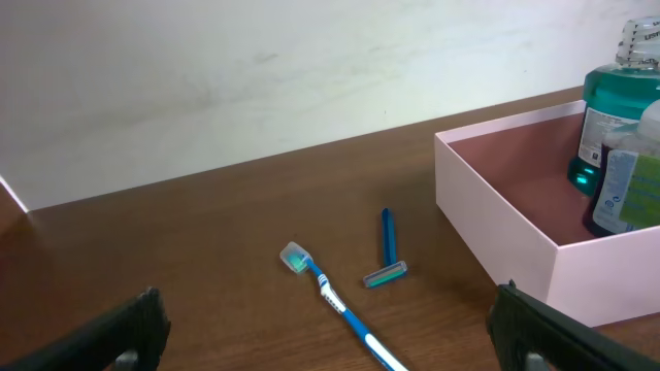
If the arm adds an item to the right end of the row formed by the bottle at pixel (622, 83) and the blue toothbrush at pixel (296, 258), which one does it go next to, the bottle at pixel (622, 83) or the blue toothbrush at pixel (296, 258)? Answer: The bottle
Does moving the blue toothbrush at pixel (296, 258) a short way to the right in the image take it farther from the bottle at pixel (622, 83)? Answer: No
